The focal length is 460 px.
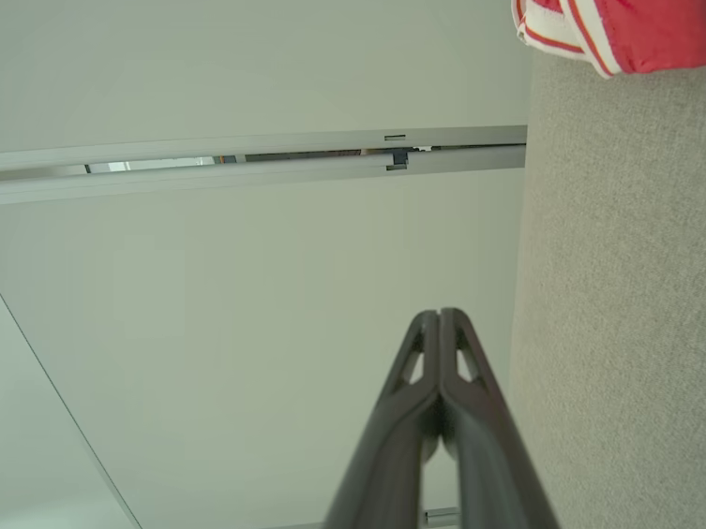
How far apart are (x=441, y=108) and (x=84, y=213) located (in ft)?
1.998

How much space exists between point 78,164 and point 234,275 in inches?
11.55

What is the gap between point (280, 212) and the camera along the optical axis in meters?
0.821

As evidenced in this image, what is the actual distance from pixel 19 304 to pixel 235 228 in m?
0.430

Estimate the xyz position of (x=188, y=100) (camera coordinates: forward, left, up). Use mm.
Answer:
(752, 243, 246)

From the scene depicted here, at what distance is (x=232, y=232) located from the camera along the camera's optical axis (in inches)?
33.02

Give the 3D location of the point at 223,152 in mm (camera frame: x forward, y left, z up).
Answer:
(775, 199, 176)

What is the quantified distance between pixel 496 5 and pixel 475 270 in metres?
0.441

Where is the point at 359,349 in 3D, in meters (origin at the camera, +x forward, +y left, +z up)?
(0.949, -0.015, -0.175)

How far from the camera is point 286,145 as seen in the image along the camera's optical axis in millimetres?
772

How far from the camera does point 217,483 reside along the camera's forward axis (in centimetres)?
111.8

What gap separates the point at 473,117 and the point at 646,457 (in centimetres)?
63.3

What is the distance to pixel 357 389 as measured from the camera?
995 mm

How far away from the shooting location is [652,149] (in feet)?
0.665

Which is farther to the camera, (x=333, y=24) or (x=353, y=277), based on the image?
(x=353, y=277)

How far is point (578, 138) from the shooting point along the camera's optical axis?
0.926ft

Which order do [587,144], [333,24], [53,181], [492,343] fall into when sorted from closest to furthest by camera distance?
[587,144] < [333,24] < [53,181] < [492,343]

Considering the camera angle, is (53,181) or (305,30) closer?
(305,30)

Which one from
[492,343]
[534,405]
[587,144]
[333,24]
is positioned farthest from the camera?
[492,343]

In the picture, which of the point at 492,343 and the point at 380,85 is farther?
the point at 492,343

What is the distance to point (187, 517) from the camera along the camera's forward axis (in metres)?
1.176

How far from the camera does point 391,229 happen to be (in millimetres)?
836

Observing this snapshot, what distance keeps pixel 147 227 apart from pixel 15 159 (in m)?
0.213
